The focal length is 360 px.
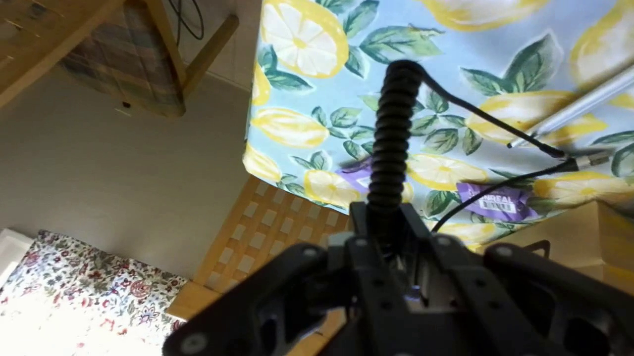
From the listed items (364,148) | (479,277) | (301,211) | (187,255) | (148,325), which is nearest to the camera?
(479,277)

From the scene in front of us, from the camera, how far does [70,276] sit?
40.23 inches

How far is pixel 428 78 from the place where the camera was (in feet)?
0.921

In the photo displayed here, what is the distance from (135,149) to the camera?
1.208m

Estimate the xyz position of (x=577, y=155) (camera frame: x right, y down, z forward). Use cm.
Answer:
(20.8, -1.9, 29.1)

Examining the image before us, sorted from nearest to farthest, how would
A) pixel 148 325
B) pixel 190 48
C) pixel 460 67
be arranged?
pixel 460 67, pixel 148 325, pixel 190 48

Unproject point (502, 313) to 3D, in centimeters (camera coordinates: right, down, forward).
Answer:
(4.2, 3.1, 8.3)

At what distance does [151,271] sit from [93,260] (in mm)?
160

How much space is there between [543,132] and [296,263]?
0.831ft

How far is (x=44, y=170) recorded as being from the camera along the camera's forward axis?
3.693 ft

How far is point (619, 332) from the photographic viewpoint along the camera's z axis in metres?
0.088

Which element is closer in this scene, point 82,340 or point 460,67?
point 460,67

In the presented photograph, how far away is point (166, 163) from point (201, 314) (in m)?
1.223

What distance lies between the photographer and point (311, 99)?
1.144 feet

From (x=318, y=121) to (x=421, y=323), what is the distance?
0.305 meters

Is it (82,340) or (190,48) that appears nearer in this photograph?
(82,340)

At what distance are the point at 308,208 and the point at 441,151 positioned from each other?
1.955ft

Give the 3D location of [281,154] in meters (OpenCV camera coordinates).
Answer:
(-0.045, -0.031, 0.445)

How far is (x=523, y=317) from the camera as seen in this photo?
0.265 ft

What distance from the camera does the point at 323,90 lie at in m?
0.333

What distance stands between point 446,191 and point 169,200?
0.993 meters

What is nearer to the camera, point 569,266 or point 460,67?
point 460,67

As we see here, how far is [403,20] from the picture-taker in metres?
0.250
